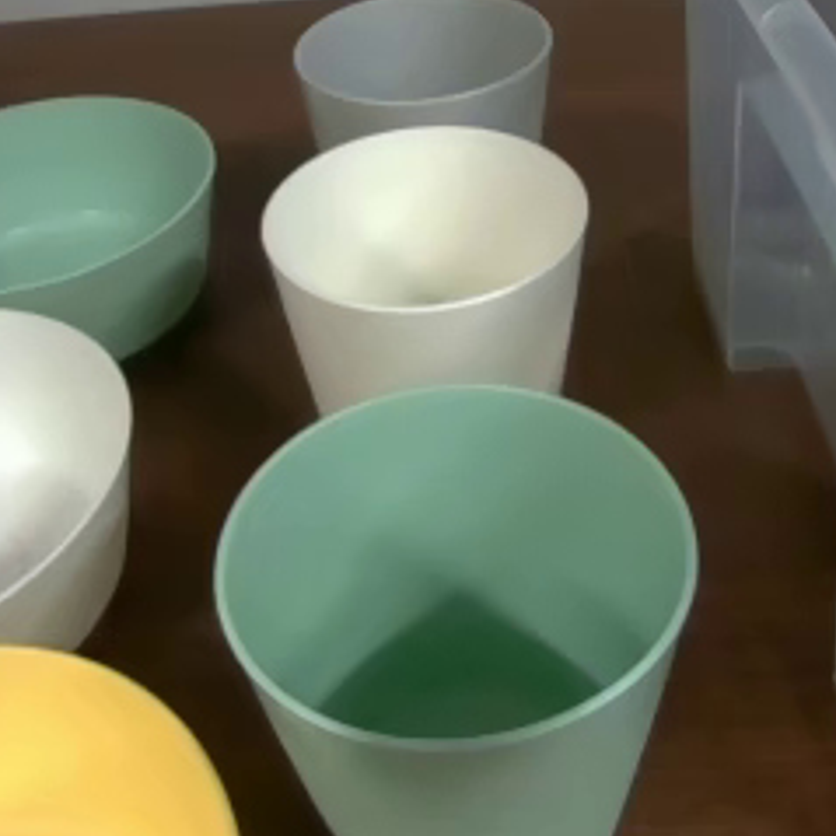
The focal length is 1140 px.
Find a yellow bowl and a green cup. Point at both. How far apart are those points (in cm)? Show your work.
Yellow bowl: pixel (43, 827), depth ≈ 23.3 cm
Green cup: pixel (456, 540), depth ≈ 23.2 cm
Offset across the image ≈ 10.4 cm
Depth offset = 23.3 - 23.2 = 0.1 cm
Straight-line distance = √(offset across the image² + depth offset²) = √(10.4² + 0.1²) = 10.4 cm
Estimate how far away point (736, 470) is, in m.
0.304
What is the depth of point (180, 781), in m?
0.205
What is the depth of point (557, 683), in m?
0.244
